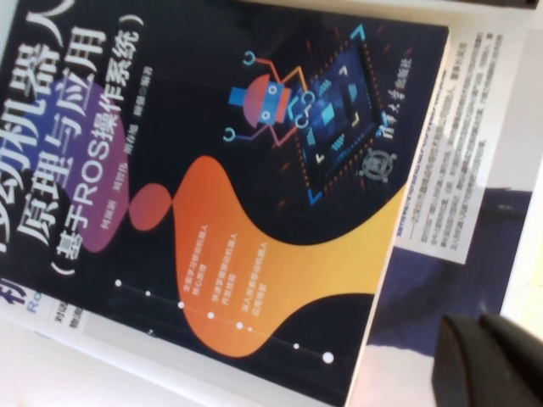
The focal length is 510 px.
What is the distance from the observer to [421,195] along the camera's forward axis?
9.41 inches

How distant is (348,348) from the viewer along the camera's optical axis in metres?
0.23

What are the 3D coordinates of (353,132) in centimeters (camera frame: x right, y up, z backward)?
(3.8, 3.8, -23.5)

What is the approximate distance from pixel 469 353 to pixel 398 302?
14.3 cm

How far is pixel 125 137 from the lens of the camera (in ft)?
0.90

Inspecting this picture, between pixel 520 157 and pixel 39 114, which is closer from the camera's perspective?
pixel 520 157

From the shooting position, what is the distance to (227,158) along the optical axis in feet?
0.83

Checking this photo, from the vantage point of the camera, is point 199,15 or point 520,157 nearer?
point 520,157

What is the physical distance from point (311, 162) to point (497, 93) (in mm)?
88

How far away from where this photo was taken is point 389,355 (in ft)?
0.77

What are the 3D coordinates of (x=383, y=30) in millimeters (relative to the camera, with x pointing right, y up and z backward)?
(52, 85, -236)

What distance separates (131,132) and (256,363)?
0.14 m

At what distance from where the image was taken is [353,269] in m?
0.23

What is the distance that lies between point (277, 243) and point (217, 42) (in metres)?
0.11

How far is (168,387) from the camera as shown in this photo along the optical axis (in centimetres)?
26.4

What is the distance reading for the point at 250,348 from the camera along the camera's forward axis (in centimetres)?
24.0

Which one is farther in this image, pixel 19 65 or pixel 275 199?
pixel 19 65

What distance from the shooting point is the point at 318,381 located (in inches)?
9.00

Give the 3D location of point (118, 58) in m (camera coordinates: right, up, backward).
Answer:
(-0.082, 0.085, -0.280)

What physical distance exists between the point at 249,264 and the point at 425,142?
0.330 feet

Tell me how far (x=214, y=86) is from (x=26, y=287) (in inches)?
6.00
